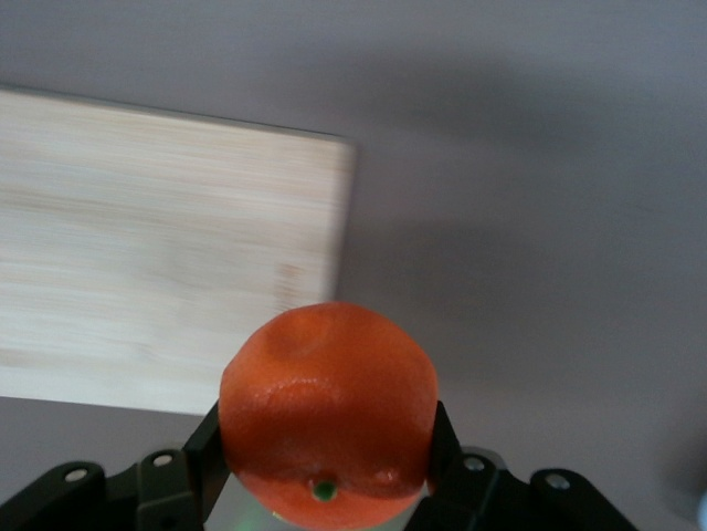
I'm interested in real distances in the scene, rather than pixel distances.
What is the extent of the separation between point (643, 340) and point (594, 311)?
57 mm

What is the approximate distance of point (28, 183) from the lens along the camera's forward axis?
0.248 m

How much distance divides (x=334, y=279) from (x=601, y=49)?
207 mm

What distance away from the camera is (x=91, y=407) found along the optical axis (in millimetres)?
357

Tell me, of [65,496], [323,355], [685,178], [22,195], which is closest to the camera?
[65,496]

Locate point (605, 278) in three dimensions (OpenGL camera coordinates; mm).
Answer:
(181, -6, -309)

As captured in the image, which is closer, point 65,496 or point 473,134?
point 65,496

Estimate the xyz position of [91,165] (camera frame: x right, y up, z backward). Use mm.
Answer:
(-153, 60, -244)

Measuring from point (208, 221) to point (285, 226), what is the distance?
0.048 m

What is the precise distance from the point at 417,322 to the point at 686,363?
23.7cm

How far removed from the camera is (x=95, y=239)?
26.8 centimetres

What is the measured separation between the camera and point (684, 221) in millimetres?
288

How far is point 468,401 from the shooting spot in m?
0.368

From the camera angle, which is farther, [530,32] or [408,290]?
[408,290]

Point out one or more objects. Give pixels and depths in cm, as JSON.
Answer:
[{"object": "orange", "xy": [328, 413], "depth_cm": 11.8}]

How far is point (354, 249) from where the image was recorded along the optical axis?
289mm

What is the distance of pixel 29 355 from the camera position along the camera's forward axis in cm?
31.7

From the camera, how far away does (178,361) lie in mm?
324
